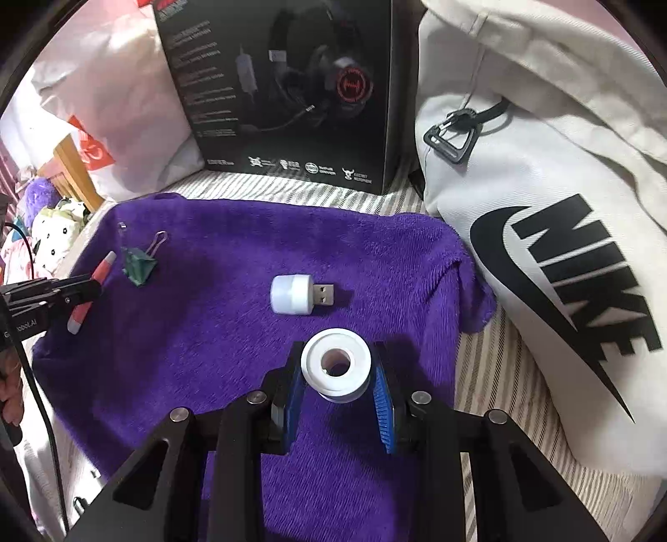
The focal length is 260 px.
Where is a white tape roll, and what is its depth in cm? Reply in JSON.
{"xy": [337, 356], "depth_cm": 10.5}
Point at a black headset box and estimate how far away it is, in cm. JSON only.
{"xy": [286, 87], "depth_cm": 14.8}
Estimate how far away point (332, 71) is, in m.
0.129
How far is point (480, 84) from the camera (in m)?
0.097
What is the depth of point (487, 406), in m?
0.121
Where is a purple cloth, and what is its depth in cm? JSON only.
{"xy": [198, 337], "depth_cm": 14.8}
